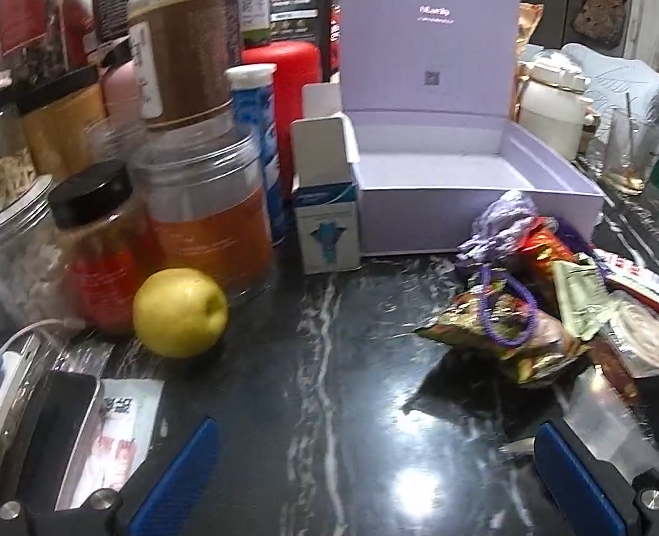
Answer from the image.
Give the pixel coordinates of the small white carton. <327, 199>
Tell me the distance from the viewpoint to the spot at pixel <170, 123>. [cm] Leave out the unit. 19.8
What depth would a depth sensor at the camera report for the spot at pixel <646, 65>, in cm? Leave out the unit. 54.3
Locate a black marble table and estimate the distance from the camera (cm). <327, 447>, 17.6 cm
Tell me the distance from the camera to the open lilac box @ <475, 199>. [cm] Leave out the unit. 27.0
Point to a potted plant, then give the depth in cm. can't see any potted plant
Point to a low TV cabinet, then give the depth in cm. low TV cabinet not found
